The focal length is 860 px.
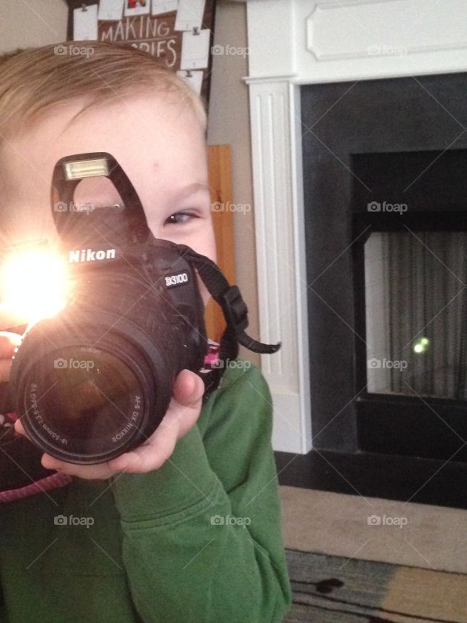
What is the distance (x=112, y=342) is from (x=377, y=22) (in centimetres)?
176

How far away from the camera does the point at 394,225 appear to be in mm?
2189

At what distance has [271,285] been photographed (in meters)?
2.24

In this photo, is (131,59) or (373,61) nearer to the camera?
(131,59)

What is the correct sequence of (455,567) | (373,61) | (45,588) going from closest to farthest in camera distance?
(45,588)
(455,567)
(373,61)

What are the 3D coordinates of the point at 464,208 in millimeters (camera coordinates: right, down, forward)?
(545, -244, 2039)

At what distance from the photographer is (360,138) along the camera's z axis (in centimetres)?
210

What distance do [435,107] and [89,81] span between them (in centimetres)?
155

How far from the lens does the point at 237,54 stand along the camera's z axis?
2.24 meters

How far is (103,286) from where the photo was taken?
1.56ft

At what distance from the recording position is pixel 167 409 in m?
0.48

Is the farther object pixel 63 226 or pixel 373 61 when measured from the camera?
pixel 373 61

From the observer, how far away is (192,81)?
224cm

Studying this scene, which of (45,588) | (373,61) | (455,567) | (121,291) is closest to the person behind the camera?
(121,291)

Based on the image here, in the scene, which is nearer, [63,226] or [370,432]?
[63,226]

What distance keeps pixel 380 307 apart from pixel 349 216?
0.30 m

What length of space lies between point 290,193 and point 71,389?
5.80 ft

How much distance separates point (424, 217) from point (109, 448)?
5.96ft

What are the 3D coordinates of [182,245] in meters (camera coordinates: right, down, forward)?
(-0.03, -0.04, 0.56)

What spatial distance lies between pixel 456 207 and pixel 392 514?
735 mm

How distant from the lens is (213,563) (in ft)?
1.74

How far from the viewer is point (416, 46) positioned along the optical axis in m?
1.99

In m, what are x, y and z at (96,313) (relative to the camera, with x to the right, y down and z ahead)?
(-0.07, 0.00, 0.46)
